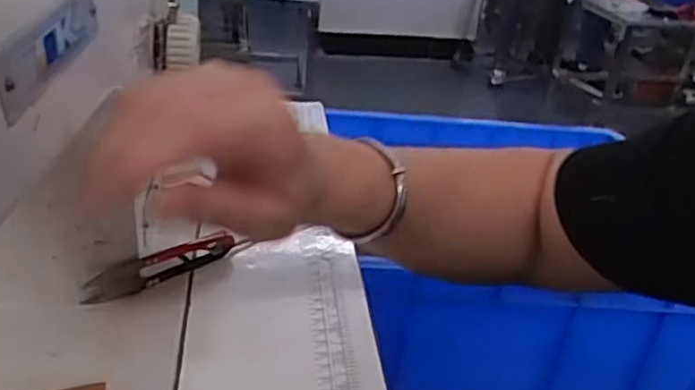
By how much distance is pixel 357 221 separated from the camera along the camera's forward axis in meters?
0.371

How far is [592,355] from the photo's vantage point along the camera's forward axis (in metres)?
0.671

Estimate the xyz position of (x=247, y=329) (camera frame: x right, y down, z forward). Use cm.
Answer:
(-5.8, 7.9, 40.6)

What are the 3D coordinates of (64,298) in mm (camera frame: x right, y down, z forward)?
(-162, 59, 396)

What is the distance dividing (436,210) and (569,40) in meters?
2.501

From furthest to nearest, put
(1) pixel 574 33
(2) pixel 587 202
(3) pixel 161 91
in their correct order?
(1) pixel 574 33, (2) pixel 587 202, (3) pixel 161 91

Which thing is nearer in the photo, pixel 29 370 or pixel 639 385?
pixel 29 370

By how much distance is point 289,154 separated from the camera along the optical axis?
28.5 cm

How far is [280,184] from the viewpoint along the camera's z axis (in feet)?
0.940

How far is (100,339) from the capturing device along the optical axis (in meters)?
0.388

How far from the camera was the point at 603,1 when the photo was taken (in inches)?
93.43

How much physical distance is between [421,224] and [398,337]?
0.863 feet

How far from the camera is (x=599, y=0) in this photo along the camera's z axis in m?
2.374

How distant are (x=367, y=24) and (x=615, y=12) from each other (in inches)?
39.37

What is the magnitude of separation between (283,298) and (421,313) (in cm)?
24.1

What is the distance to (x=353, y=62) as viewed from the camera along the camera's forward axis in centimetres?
284.7

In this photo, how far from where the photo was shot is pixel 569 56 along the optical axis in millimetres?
2734

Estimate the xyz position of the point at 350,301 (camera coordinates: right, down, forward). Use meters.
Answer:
(0.002, 0.068, 0.442)

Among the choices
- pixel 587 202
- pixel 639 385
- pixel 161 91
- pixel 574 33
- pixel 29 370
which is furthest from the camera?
pixel 574 33

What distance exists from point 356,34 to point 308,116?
2.280 meters

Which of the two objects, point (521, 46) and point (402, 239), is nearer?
point (402, 239)

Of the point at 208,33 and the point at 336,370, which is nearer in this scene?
the point at 336,370

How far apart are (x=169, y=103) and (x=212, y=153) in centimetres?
2.4
